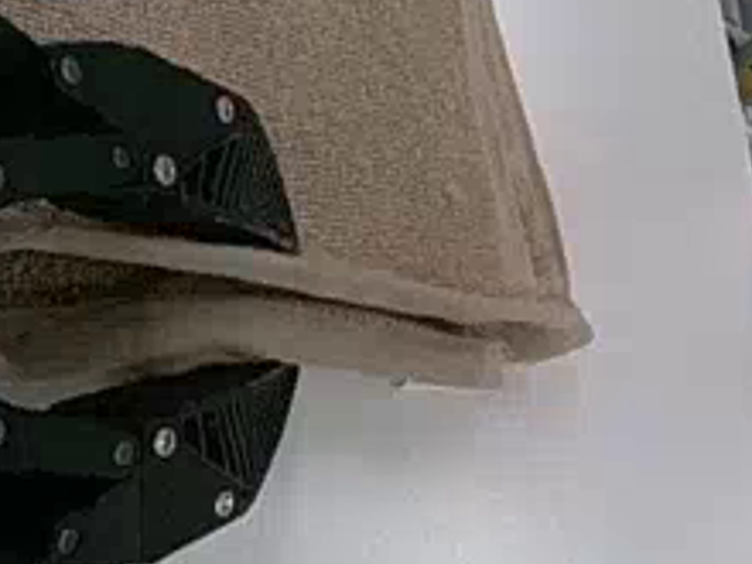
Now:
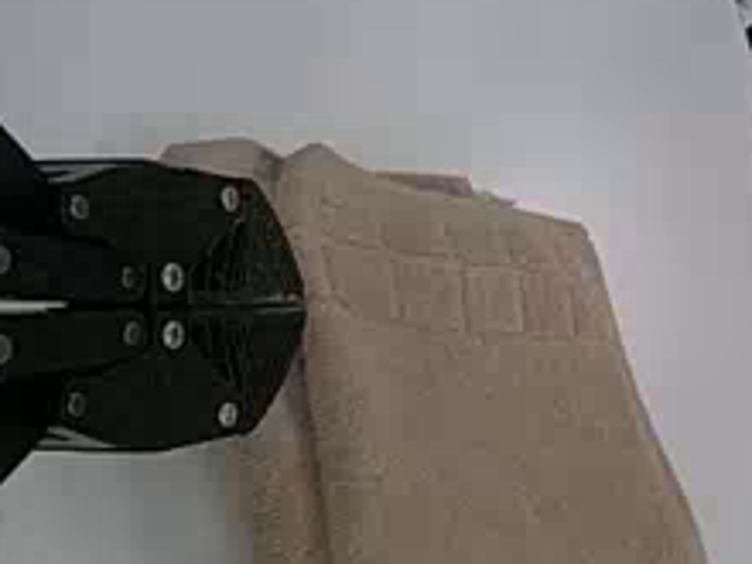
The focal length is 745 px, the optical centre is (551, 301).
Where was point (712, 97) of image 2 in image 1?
out of view
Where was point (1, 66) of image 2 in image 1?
out of view
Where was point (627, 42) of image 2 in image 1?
out of view
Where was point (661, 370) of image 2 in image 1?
out of view
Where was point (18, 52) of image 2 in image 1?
out of view
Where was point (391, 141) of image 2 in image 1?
out of view
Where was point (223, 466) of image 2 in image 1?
out of view
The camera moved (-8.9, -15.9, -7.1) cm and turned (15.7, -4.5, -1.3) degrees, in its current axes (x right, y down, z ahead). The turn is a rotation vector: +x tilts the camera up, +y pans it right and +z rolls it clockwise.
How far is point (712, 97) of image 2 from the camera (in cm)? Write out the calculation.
In image 1: out of view, so can't triangulate
Depth ≈ 62.2 cm
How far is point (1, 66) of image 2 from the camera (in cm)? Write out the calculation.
In image 1: out of view, so can't triangulate
Depth ≈ 25.3 cm
